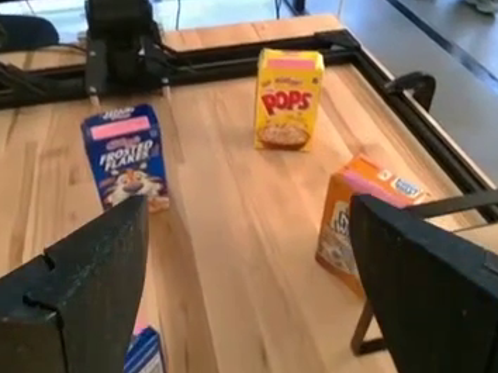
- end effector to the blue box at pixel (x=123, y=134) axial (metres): 0.314
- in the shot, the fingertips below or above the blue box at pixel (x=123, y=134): below
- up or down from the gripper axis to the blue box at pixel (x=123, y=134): down
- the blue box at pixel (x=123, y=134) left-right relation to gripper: left
